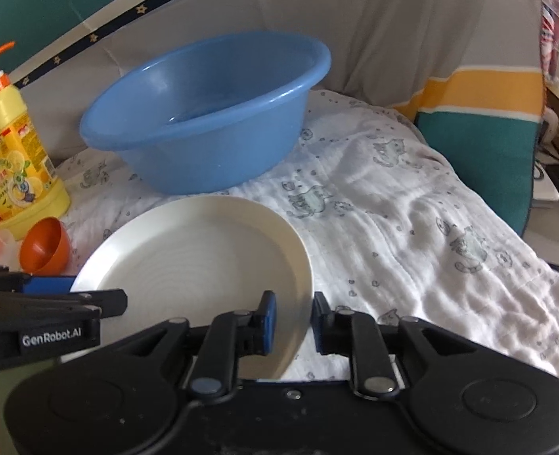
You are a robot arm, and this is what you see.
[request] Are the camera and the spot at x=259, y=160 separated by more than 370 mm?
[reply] no
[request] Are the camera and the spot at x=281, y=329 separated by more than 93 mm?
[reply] yes
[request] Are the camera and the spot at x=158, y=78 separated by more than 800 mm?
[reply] no
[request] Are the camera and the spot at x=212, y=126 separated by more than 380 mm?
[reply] no
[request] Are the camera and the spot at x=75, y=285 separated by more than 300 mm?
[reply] no
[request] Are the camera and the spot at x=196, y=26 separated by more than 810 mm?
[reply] no
